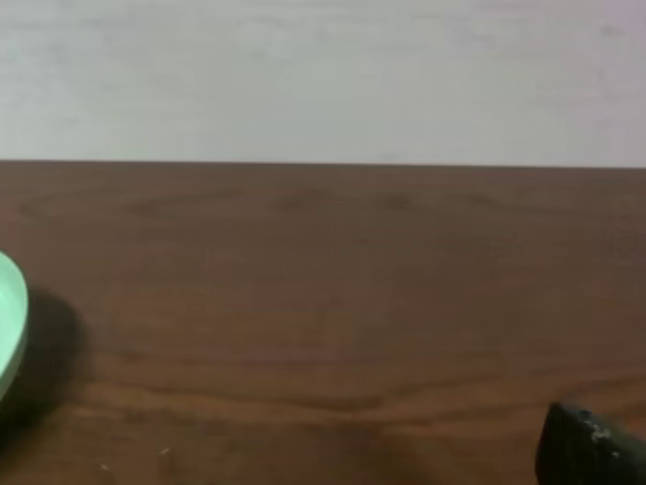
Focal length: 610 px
**Question:** Range to point <205, 57>? Roughly is fine.
**Answer:** 563 mm

**Question:** Estimate depth: point <246, 403>. Roughly is fine.
**Answer:** 336 mm

**Question:** From where this photo was taken, how far away is point <566, 275>? Roughly is fine.
**Answer:** 471 mm

**Question:** So is point <243, 467> further from the camera than 190 mm, would you say? (yes/no)
**Answer:** yes

